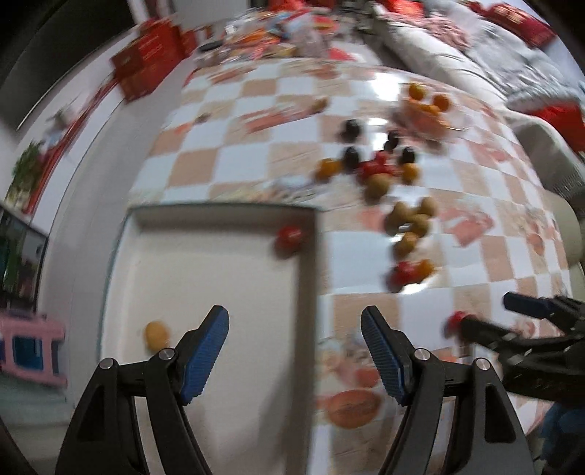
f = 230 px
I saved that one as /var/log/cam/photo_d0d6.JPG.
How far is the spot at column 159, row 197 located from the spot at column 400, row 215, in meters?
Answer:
My estimate is 0.284 m.
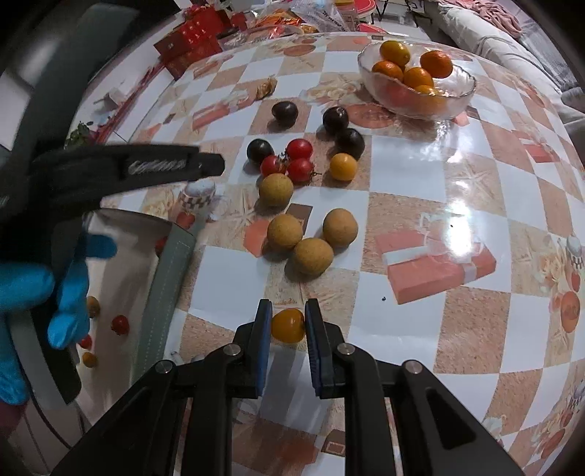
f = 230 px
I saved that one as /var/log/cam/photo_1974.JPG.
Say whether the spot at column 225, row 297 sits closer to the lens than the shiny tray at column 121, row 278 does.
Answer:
yes
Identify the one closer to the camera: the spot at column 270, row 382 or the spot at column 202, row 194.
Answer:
The spot at column 270, row 382 is in front.
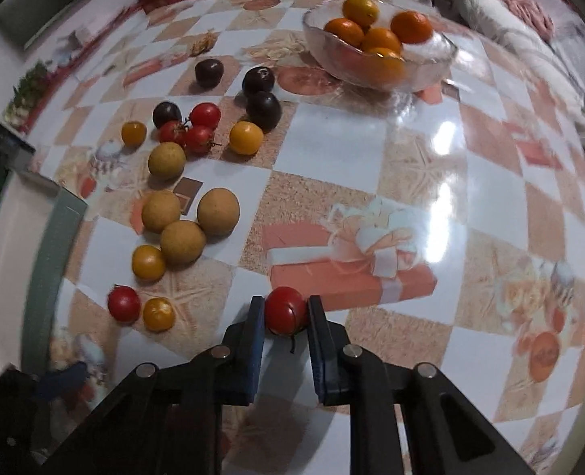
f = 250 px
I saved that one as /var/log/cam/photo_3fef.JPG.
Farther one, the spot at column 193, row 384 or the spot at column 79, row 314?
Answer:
The spot at column 79, row 314.
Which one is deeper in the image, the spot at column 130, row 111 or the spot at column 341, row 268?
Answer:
The spot at column 130, row 111 is further away.
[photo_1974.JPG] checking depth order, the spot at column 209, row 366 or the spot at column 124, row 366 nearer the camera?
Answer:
The spot at column 209, row 366 sits closer.
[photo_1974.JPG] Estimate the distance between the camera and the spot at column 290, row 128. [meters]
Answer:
Close to 0.209 m.
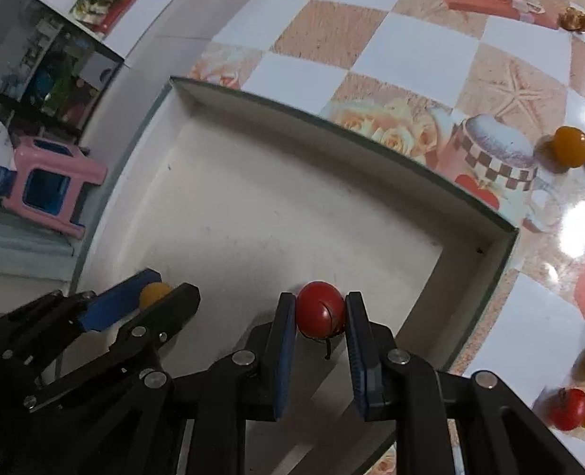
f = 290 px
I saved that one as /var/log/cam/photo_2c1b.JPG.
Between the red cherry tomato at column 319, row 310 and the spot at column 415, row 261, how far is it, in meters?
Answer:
I'd say 0.052 m.
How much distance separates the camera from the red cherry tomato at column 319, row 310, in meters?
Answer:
Looks like 0.110 m.
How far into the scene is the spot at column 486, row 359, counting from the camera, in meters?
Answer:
0.109 m, roughly.
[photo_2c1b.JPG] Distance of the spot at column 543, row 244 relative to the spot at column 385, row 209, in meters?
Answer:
Approximately 0.086 m.
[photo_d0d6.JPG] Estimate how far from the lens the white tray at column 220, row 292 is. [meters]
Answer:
Estimated at 0.200 m.
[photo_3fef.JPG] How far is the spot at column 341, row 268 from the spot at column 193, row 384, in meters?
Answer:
About 0.097 m apart.
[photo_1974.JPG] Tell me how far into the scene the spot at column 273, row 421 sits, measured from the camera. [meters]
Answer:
Its depth is about 0.134 m.
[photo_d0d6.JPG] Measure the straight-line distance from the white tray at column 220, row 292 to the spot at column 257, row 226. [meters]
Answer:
approx 0.075 m
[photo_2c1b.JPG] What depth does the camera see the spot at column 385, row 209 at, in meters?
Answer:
Estimated at 0.134 m.
